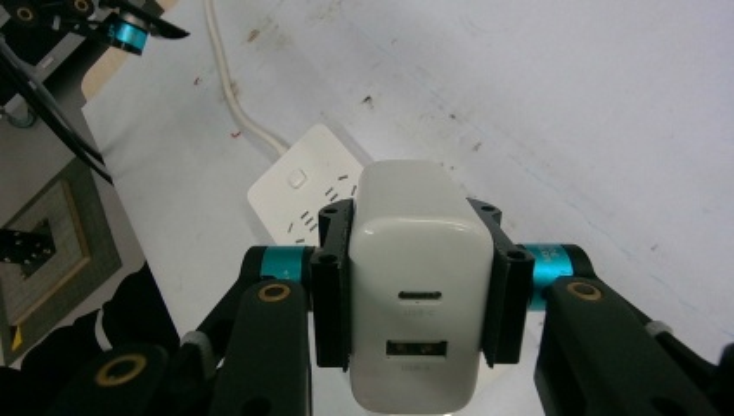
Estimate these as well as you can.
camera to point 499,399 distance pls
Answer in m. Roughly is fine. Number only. 0.23
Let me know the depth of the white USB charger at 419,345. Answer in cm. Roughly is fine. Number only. 8
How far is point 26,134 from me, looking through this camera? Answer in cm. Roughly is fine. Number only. 206
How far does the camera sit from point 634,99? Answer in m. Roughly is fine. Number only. 0.24
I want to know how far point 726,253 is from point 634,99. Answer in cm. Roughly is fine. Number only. 11
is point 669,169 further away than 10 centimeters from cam Yep.
